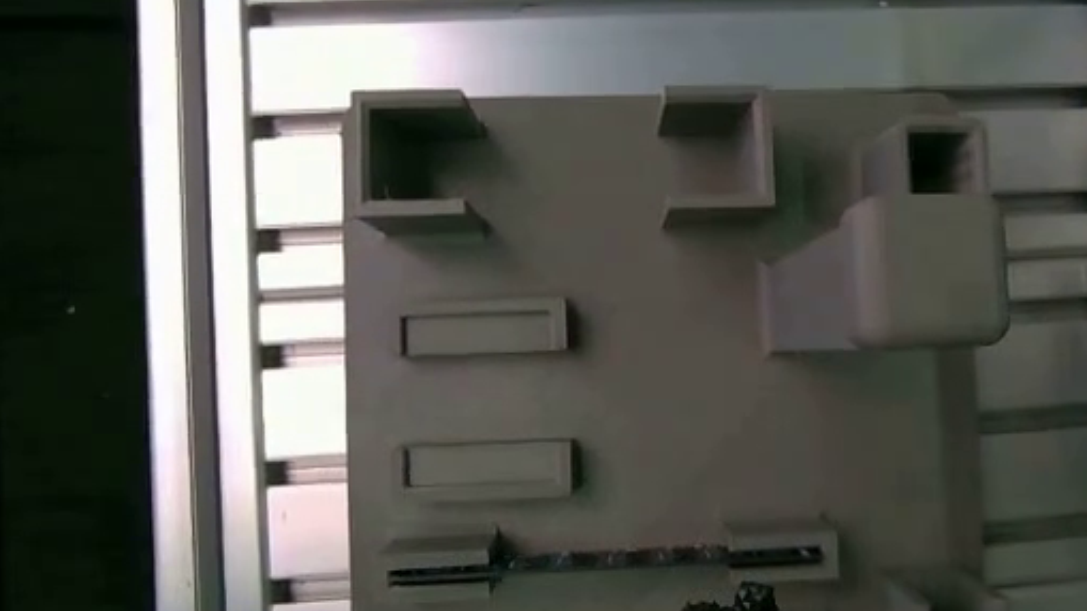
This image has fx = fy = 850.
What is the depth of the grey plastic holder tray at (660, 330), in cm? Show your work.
Real span ≈ 21.5 cm
Edge pixels: (348, 405), (973, 392)
Apparent span = √((973 - 348)² + (405 - 392)²) = 625 px
Depth = focal length · real span / apparent span = 850 · 21.5 / 625 = 29.2 cm
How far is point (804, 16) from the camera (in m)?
0.307
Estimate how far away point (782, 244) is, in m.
0.296
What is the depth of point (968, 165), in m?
0.267
